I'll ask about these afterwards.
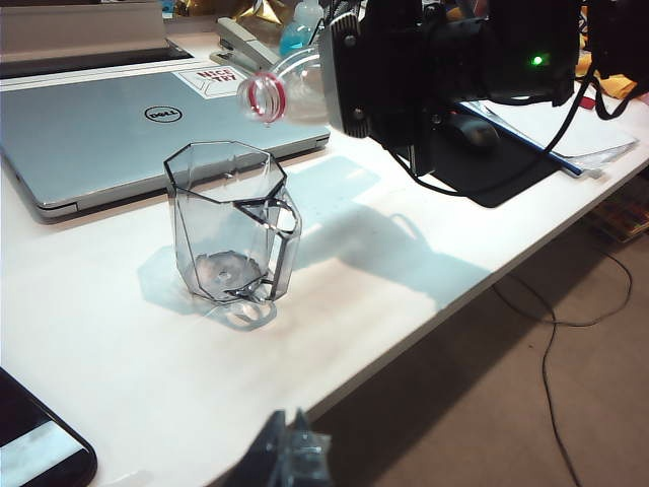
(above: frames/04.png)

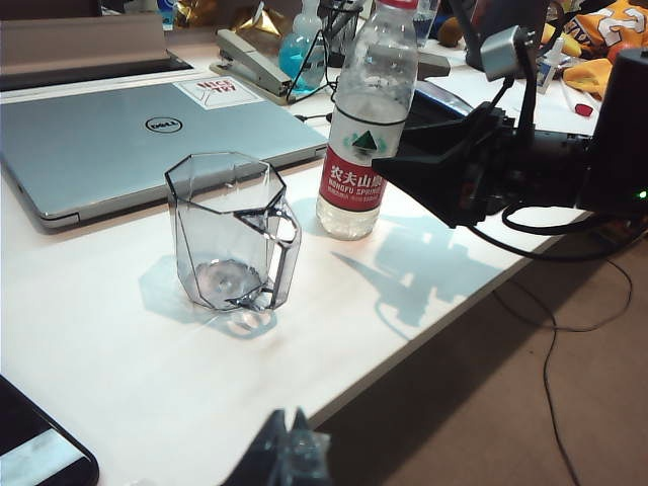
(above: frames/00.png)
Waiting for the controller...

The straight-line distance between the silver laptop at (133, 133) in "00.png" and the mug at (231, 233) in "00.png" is 0.278 m.
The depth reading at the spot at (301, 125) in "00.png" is 0.591 m.
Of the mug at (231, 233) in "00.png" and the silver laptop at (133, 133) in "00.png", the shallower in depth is the mug.
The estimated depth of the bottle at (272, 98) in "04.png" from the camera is 0.333 m.
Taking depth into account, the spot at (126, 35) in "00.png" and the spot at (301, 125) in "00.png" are 0.347 m apart.
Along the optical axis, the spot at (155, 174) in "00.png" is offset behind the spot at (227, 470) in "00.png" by 0.181 m.
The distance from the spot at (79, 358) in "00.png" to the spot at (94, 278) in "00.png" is 0.076 m.
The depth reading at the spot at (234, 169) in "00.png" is 0.353 m.
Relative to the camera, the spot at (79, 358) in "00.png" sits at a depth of 0.309 m.
